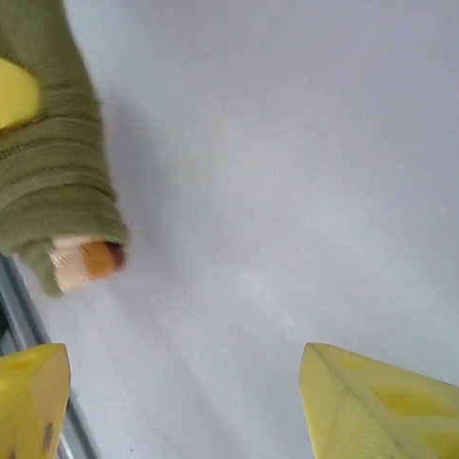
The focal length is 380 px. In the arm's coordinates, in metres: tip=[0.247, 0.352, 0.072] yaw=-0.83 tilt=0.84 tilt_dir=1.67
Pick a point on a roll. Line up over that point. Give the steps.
Roll: at (37, 162)
Going straight down, the gripper lands at: (299, 318)
Gap right in the image ≈ -0.057 m
Gap up in the image ≈ 0.056 m
Image right, in the arm's axes = (cos(yaw), sin(yaw)) = (cos(-0.83), sin(-0.83)) = (0.675, -0.738)
Image up, in the arm's axes = (-sin(yaw), cos(yaw)) = (0.738, 0.675)
Move = gap right × image right + gap up × image up = -0.057 × (0.675, -0.738) + 0.056 × (0.738, 0.675) = (0.003, 0.080) m
New position = tip + move = (0.247, 0.352) + (0.003, 0.080) = (0.250, 0.432) m
Length of the move = √(0.003² + 0.080²) = 0.080 m
Lined up to begin with (within 0.02 m)? 0.080 ≥ 0.02, so no
